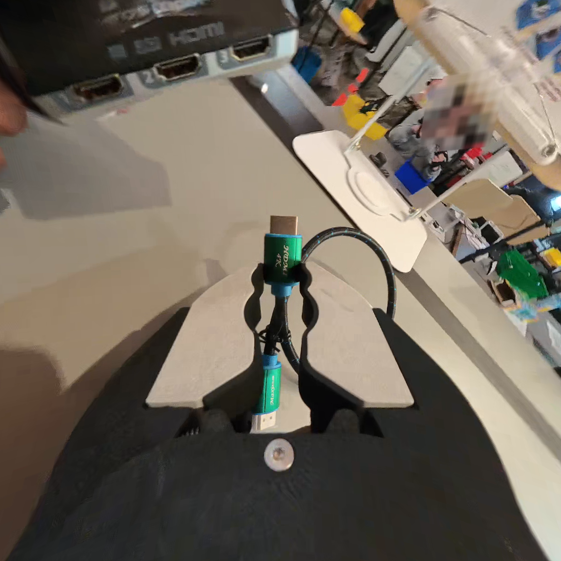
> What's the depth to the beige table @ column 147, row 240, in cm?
16.8
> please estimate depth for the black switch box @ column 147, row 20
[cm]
7.8
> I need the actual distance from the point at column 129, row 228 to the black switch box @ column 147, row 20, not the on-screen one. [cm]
11.5
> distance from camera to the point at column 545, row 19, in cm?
23.8
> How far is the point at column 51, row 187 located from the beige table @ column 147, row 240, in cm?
5.9
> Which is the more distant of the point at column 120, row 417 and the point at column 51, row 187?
point at column 51, row 187
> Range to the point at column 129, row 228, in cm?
16.6
